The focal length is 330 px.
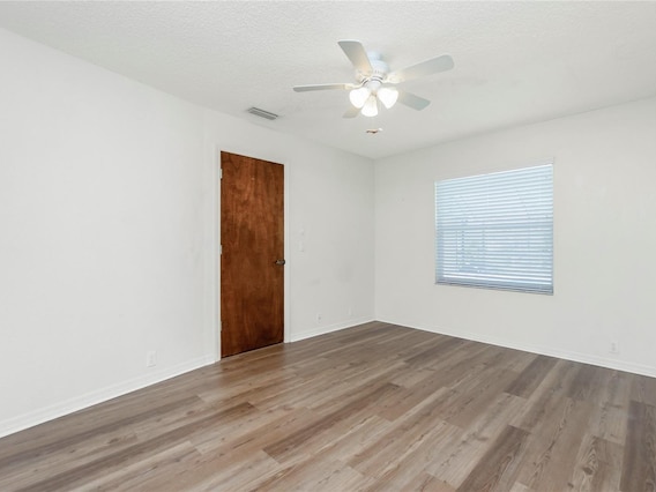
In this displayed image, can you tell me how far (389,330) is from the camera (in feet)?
15.6

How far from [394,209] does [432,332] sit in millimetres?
1916

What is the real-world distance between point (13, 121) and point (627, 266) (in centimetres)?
523

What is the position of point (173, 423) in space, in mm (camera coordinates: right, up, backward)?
(-1081, -1249, -2391)

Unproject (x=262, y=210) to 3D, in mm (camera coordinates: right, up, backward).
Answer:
(-768, 419, -3993)

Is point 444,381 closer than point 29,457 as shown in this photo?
No

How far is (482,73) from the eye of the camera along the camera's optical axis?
2.66m

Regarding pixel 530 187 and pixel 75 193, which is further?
pixel 530 187

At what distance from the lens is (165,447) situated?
6.92 feet

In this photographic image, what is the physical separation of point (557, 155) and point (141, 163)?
422cm

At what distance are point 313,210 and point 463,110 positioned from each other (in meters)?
2.19

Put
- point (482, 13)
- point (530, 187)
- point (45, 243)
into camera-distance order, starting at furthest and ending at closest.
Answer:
1. point (530, 187)
2. point (45, 243)
3. point (482, 13)

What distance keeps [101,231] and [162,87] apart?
4.54 feet

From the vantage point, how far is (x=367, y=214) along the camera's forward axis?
17.5 ft

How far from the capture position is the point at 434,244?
4.69m

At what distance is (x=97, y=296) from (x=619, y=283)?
477cm

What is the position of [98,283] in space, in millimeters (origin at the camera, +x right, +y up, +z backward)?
(-1836, -302, -2752)

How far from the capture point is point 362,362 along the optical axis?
352 centimetres

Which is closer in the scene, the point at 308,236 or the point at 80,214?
the point at 80,214

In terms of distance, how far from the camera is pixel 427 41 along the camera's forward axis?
2.25 m

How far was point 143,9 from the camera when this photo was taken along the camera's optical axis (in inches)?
81.0

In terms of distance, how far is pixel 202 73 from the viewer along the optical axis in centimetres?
278

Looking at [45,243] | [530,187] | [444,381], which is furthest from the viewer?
[530,187]
